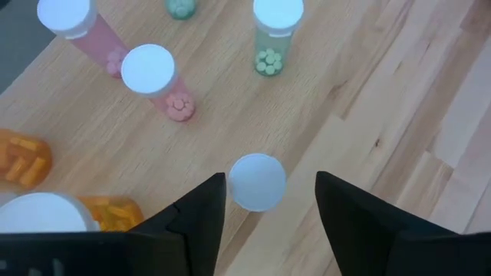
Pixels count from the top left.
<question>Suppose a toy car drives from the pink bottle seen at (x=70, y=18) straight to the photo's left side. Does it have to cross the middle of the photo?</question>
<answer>no</answer>
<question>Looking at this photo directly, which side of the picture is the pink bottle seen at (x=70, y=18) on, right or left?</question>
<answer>left</answer>
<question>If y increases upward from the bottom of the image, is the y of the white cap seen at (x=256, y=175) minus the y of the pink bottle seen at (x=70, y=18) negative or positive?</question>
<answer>negative</answer>
